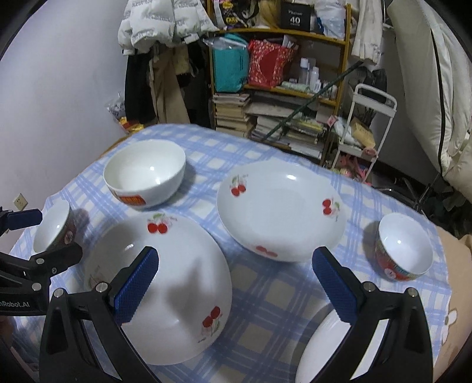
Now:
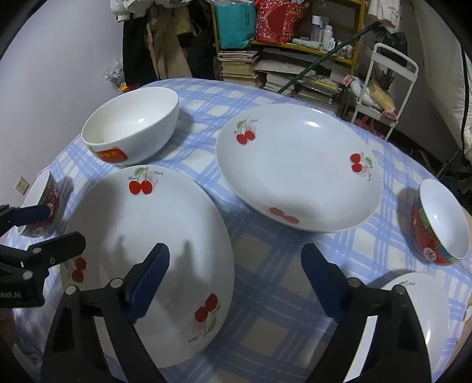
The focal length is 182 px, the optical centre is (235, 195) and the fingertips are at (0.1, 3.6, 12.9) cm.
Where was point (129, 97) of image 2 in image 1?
[141, 146]
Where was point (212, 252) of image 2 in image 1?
[215, 277]
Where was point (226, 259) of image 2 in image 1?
[226, 281]
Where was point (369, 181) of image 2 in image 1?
[336, 222]
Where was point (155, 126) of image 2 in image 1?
[170, 181]
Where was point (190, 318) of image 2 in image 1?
[198, 325]
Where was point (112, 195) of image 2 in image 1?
[134, 233]
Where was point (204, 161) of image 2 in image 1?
[207, 210]
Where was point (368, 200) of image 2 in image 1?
[334, 236]
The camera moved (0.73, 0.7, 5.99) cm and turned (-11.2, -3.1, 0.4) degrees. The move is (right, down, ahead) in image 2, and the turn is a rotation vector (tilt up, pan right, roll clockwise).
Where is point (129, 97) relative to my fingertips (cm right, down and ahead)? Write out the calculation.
Match in image 1: (141, 146)
Lens distortion: too large to triangulate
Estimated depth ≈ 20.6 cm
Right of the camera ≈ -15.5 cm
Down from the camera ≈ -14.4 cm
Offset = (right, down, depth) - fingertips = (-15.5, -14.4, 20.6) - (0.1, 3.6, 12.9) = (-15.6, -18.0, 7.7) cm
Would the fingertips close on that exact spot? no
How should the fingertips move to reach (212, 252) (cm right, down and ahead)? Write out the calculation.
Match in image 1: (215, 277)
Lens distortion: too large to triangulate
Estimated depth ≈ 13.7 cm
Right of the camera ≈ -1.8 cm
Down from the camera ≈ 4.5 cm
Offset = (right, down, depth) - fingertips = (-1.8, 4.5, 13.7) - (0.1, 3.6, 12.9) = (-1.9, 0.9, 0.8) cm
Would the fingertips close on that exact spot? maybe
